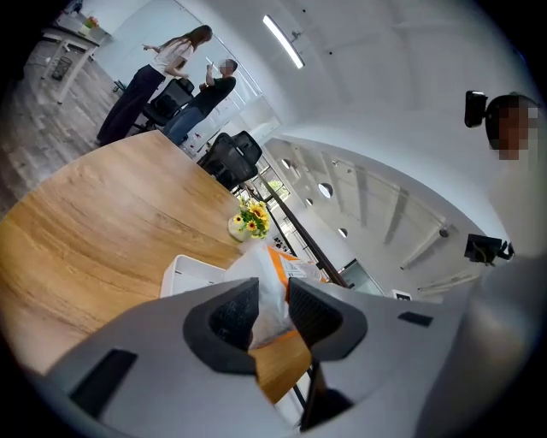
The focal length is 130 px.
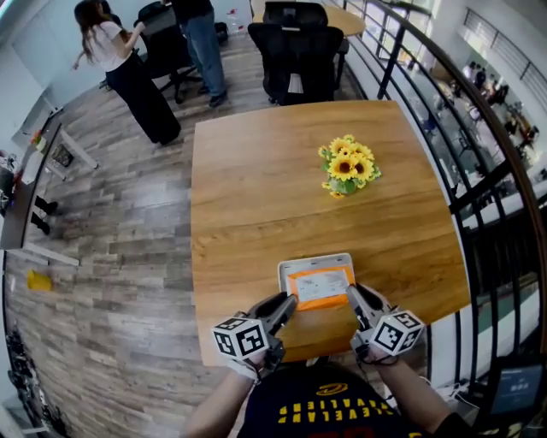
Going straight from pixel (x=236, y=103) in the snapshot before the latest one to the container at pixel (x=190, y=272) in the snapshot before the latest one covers 3.7 metres.
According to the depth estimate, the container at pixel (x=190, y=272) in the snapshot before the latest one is 0.2 metres from the camera.
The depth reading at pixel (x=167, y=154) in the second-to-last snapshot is 0.4 metres.
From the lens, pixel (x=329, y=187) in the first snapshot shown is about 3.4 metres away.
